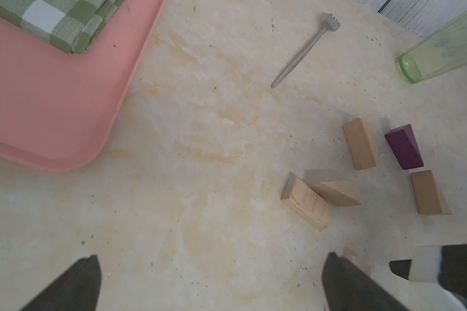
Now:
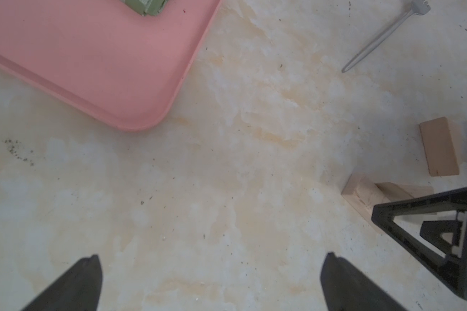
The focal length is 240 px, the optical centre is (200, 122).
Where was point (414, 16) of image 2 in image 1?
[328, 32]
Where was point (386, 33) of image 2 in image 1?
[306, 48]
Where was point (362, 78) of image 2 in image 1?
[289, 90]
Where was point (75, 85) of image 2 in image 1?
[0, 132]
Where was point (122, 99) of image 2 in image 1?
[54, 140]
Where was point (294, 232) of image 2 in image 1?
[240, 243]
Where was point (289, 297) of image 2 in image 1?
[241, 308]
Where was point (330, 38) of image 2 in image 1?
[258, 57]
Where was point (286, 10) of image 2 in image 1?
[215, 36]
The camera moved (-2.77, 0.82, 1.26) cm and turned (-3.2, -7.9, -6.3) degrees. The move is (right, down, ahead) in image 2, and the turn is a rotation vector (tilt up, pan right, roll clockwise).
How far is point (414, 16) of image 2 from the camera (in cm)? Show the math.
Same point in image 1: (328, 32)
Lens distortion: small, but non-square pixels can throw off triangulation
Estimated depth ≈ 35.2 cm
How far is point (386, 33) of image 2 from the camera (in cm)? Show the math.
Same point in image 1: (306, 48)
Lens distortion: small, but non-square pixels can throw off triangulation
Estimated depth ≈ 31.9 cm
